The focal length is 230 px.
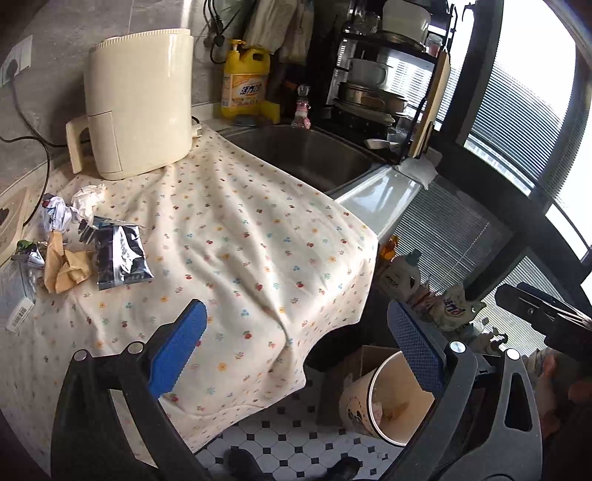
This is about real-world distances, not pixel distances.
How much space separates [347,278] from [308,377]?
0.926 meters

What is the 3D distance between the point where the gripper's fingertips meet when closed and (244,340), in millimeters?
85

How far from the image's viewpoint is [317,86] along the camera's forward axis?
622 mm

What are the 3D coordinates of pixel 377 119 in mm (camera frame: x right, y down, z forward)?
(228, -327, 544)

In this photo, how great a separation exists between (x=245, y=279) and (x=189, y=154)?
30.4cm

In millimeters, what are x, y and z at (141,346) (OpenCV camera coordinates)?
(-57, 40, 62)

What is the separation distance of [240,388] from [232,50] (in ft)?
2.309

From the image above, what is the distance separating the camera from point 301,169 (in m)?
0.667

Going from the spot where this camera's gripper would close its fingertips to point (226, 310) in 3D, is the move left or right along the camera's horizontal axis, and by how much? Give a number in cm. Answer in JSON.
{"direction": "left", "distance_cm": 6.4}

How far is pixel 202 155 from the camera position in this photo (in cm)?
38.7

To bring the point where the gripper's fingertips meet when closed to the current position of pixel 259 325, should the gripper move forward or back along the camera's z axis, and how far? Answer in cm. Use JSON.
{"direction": "forward", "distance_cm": 6.1}

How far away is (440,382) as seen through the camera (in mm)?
52

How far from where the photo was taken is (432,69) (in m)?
0.495

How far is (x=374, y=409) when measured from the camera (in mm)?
457

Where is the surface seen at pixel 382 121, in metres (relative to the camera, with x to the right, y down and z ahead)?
(0.245, -0.326, 0.553)

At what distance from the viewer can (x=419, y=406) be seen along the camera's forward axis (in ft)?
1.355

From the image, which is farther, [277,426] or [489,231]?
[277,426]

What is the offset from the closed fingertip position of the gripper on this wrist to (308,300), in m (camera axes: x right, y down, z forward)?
(0.013, 0.029, 0.092)

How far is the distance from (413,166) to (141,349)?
671mm

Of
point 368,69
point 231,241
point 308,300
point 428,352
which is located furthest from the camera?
point 368,69

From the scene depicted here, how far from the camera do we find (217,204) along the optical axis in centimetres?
29.7

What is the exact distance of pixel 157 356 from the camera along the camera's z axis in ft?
0.193

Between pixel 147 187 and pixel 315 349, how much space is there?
1026 millimetres

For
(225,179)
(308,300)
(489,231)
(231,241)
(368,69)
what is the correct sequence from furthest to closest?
(489,231) > (368,69) > (225,179) > (231,241) > (308,300)

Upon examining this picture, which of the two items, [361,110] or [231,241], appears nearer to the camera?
[231,241]

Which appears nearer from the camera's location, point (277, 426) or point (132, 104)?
point (132, 104)

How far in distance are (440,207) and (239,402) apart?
0.837 m
